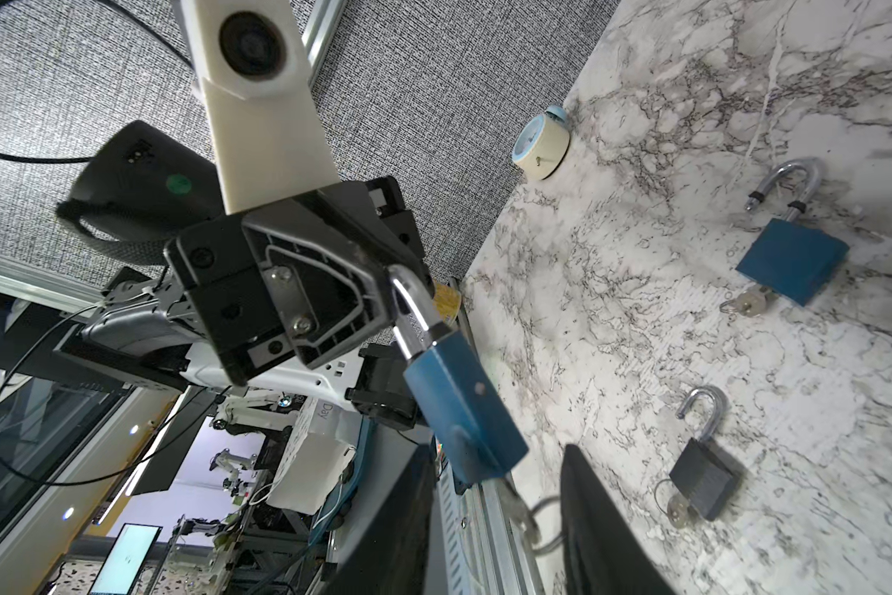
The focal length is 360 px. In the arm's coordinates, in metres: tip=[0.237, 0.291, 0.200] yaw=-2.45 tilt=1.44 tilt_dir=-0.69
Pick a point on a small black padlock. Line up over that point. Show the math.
Small black padlock: pixel (703, 479)
Spot straight below the gripper: (828, 566)
Error right in the image ≈ -0.035 m
Error up in the image ≈ 0.042 m
Image right, in the arm's axes = (cos(yaw), sin(yaw)) = (cos(-2.45), sin(-2.45)) = (-0.770, -0.638)
Image up, in the arm's axes = (-sin(yaw), cos(yaw)) = (0.638, -0.770)
Move = error right × image right + error up × image up = -0.035 × (-0.770, -0.638) + 0.042 × (0.638, -0.770) = (0.054, -0.010) m
New position = tip + move = (0.237, 0.291) + (0.054, -0.010) = (0.291, 0.281) m
Distance to move = √(0.054² + (-0.010)²) = 0.055 m
Lined up before the move (within 0.02 m)? 0.055 ≥ 0.02, so no
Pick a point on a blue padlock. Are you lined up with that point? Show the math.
Blue padlock: pixel (793, 258)
Spot straight below the gripper: (828, 566)
Error right in the image ≈ 0.071 m, ignoring height (the point only appears left of the landing spot because of the viewpoint)
Error up in the image ≈ 0.122 m
Image right, in the arm's axes = (cos(yaw), sin(yaw)) = (cos(-2.45), sin(-2.45)) = (-0.770, -0.638)
Image up, in the arm's axes = (-sin(yaw), cos(yaw)) = (0.638, -0.770)
Move = error right × image right + error up × image up = 0.071 × (-0.770, -0.638) + 0.122 × (0.638, -0.770) = (0.023, -0.139) m
New position = tip + move = (0.237, 0.291) + (0.023, -0.139) = (0.260, 0.152) m
Distance to move = √(0.023² + (-0.139)²) = 0.141 m
Lined up (within 0.02 m)? 0.141 ≥ 0.02, so no
